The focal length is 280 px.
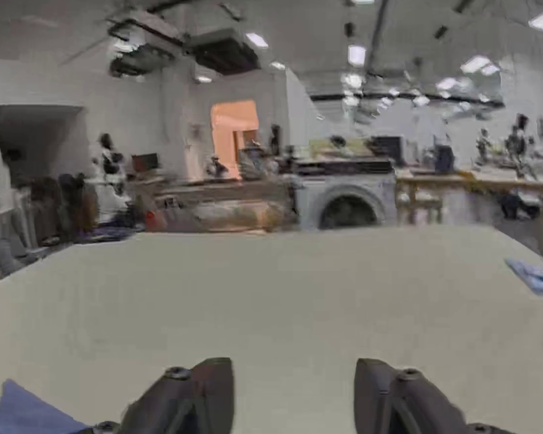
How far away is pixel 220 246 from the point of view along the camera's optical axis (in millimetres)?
1087

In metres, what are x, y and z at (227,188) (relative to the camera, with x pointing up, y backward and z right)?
(0.186, -1.815, -0.287)

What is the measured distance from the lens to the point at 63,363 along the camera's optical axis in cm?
40.9

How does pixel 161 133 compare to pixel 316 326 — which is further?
pixel 161 133

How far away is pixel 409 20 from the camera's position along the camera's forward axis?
6484mm

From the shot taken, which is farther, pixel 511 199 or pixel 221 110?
pixel 221 110

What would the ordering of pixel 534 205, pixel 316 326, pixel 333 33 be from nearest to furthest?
pixel 316 326
pixel 534 205
pixel 333 33

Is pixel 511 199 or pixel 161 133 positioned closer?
pixel 511 199

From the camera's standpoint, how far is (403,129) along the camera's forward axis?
7.422 metres

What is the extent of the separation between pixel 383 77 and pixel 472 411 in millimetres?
9009

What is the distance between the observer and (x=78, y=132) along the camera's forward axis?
4.508 m

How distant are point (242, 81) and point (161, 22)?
9.332ft

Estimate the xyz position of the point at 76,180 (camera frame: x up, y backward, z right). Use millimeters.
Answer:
(682, -4053, -3333)

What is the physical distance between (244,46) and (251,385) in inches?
255.84

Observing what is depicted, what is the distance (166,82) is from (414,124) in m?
6.826

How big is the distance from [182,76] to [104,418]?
7013 mm

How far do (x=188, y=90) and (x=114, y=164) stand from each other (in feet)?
11.319

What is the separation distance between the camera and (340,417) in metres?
0.296

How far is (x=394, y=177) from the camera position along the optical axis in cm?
150.1

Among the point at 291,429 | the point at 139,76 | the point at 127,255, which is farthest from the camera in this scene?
the point at 139,76

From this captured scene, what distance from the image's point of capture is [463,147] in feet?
22.305

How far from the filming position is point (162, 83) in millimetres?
6014

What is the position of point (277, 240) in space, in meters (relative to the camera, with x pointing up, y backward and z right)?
(-0.094, -1.103, 0.025)
